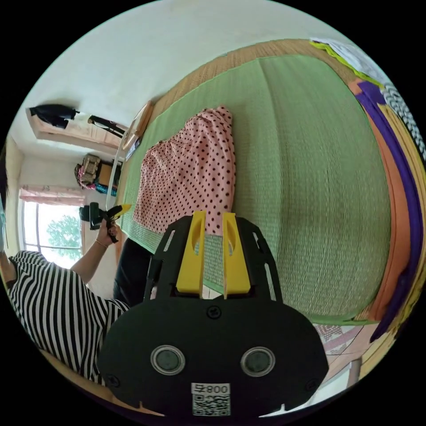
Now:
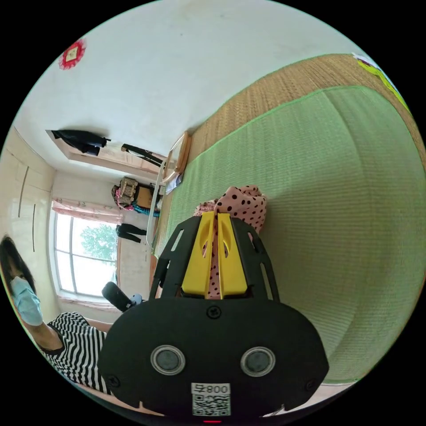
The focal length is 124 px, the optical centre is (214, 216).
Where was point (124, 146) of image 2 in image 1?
[91, 118]
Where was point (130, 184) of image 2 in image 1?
[92, 161]
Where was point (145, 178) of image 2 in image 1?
[108, 154]
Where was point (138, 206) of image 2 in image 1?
[100, 184]
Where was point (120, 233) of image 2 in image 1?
[83, 216]
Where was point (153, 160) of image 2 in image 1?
[116, 132]
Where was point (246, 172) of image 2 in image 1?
[188, 116]
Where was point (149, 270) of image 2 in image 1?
[115, 254]
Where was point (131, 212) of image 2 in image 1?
[93, 192]
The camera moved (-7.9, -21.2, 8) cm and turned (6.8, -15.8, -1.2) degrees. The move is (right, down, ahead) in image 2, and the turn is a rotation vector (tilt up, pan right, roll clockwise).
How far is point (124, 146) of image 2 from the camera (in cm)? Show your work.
In image 1: (91, 118)
Lens distortion: too large to triangulate
Estimated depth ~ 103.1 cm
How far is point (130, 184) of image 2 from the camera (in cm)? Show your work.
In image 1: (92, 161)
Lens distortion: too large to triangulate
Estimated depth ~ 209.8 cm
